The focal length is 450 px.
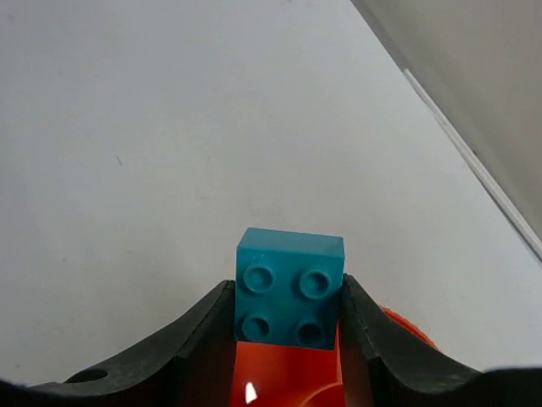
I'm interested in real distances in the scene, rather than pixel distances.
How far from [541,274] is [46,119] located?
41.2 centimetres

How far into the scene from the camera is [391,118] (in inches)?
15.89

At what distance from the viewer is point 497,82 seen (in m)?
0.373

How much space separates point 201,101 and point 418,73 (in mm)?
218

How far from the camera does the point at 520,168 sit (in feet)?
1.255

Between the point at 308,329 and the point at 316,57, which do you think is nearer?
the point at 308,329

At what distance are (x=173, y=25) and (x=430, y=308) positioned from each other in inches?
12.52

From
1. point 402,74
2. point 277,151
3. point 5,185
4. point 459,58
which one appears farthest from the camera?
point 402,74

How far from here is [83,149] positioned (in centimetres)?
33.6

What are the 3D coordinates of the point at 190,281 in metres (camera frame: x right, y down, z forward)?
(-0.054, 0.053, 0.308)

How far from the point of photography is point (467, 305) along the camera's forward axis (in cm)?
33.7

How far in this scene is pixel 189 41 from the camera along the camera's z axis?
0.398 meters

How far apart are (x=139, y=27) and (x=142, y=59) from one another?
34 millimetres

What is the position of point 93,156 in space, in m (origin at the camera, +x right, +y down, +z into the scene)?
(-0.127, -0.034, 0.336)

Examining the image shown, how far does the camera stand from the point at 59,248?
303 millimetres

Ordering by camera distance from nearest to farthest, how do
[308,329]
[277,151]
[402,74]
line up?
[308,329], [277,151], [402,74]

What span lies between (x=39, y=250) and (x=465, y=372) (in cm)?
29.3

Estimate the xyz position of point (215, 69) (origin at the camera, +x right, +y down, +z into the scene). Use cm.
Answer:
(-4.6, -11.2, 39.0)

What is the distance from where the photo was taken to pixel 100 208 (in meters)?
0.319

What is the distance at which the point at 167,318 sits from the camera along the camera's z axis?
0.968ft

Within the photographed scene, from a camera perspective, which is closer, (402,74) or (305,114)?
(305,114)

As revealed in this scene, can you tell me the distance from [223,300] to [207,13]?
0.356 meters

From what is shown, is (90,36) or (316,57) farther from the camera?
(316,57)
